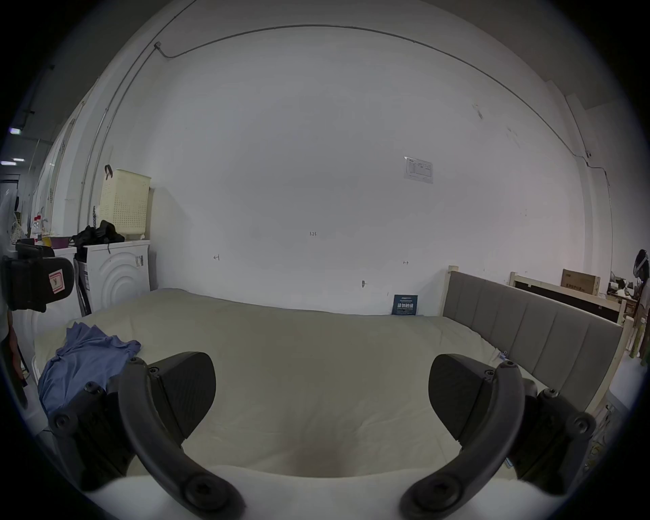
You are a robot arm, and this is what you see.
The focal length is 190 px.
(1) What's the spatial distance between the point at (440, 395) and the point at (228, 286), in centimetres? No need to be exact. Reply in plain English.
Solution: Around 133 centimetres.
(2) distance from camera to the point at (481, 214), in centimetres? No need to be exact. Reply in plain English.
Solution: 115 centimetres, roughly.
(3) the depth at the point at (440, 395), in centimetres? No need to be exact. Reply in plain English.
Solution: Approximately 7 centimetres.
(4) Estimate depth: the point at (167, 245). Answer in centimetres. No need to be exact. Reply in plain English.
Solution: I'd say 116 centimetres.
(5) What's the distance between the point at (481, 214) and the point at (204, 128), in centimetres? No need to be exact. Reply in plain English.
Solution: Roughly 224 centimetres in a straight line.
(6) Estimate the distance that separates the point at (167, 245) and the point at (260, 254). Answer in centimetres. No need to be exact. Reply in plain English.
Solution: About 81 centimetres, straight-line.
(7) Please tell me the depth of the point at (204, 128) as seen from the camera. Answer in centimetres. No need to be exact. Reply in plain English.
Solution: 106 centimetres from the camera.
